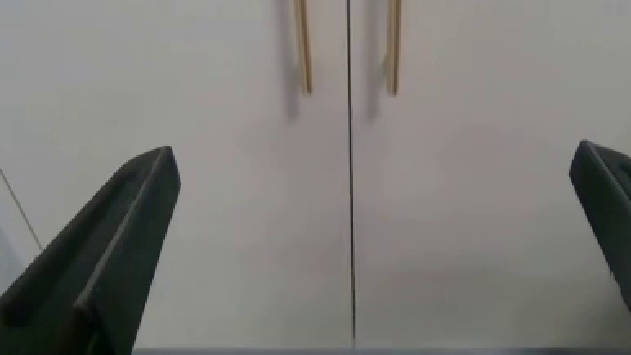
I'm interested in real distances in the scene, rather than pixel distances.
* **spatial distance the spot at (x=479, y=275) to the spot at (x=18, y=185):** 0.562m
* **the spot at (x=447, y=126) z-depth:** 0.541m
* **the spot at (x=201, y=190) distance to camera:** 0.609m
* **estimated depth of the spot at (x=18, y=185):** 0.614m
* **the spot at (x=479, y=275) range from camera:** 0.680m
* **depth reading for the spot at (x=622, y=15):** 0.459m
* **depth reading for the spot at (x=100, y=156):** 0.583m
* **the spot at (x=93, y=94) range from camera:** 0.537m
